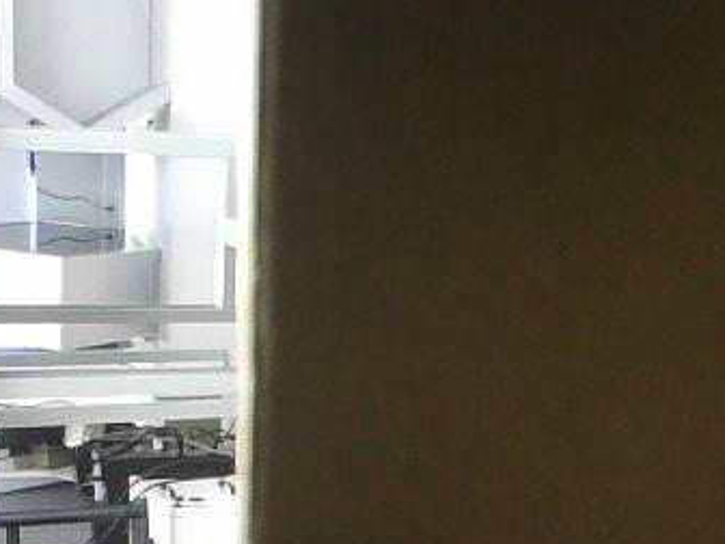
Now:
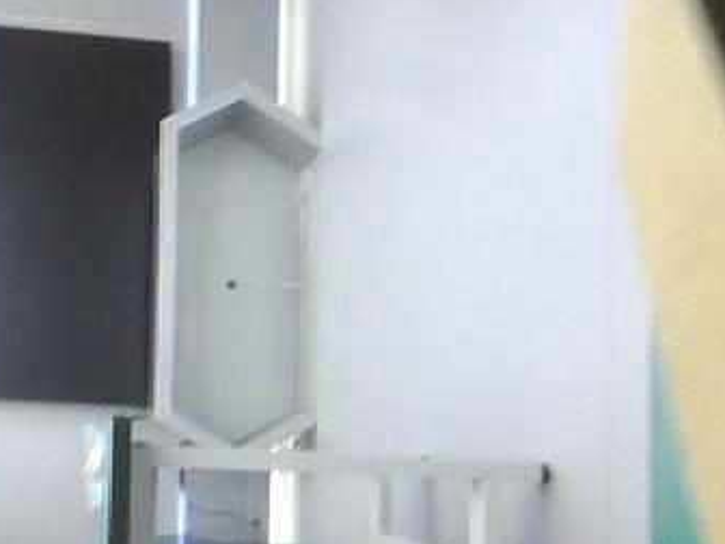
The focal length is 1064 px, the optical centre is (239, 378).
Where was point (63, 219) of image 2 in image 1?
out of view
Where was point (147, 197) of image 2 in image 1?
out of view
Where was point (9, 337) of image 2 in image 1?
out of view
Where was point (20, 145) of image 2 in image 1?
out of view
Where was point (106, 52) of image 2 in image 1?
out of view
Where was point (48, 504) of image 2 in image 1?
out of view
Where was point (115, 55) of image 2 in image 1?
out of view
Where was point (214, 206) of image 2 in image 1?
out of view
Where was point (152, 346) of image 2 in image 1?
out of view
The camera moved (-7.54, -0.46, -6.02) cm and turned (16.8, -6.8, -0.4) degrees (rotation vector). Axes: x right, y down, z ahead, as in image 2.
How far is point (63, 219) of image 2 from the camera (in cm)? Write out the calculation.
Same point in image 1: out of view, so can't triangulate
Depth ≈ 478.7 cm
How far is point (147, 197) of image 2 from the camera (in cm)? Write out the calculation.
Same point in image 1: out of view, so can't triangulate
Depth ≈ 479.1 cm
